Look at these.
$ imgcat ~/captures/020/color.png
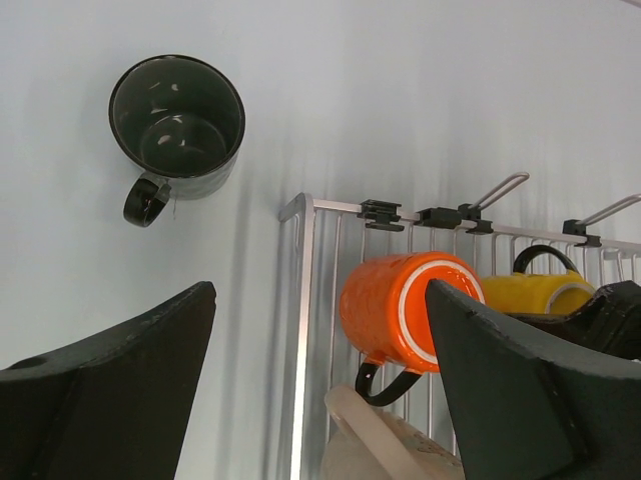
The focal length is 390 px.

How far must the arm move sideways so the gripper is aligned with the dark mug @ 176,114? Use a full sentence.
Seen from the wrist camera, the dark mug @ 176,114 is offset from the fingertips by 127 mm left.

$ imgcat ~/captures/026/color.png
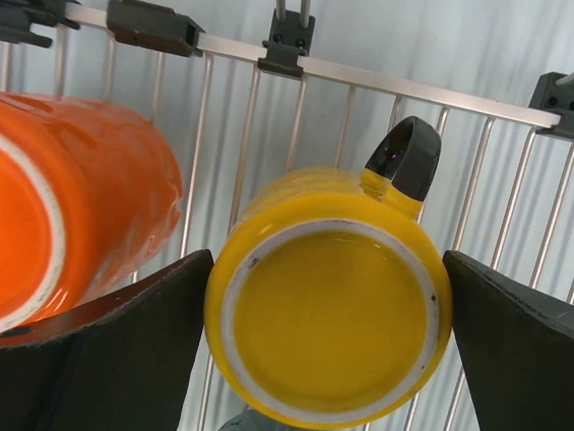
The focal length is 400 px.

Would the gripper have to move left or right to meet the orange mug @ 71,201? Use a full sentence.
The side of the gripper that the orange mug @ 71,201 is on is the left.

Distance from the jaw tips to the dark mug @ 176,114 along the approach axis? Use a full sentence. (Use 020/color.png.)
The remaining forward travel before the fingers are even with the dark mug @ 176,114 is 223 mm.

